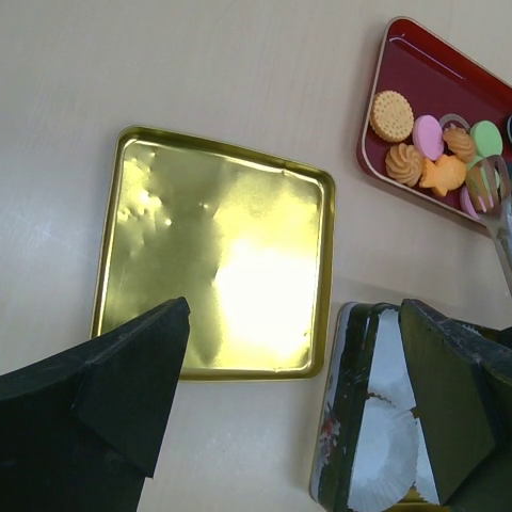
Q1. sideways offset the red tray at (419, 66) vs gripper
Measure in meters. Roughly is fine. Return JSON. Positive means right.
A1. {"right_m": 0.12}

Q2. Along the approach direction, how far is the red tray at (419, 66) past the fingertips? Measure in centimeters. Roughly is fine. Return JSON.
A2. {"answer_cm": 34}

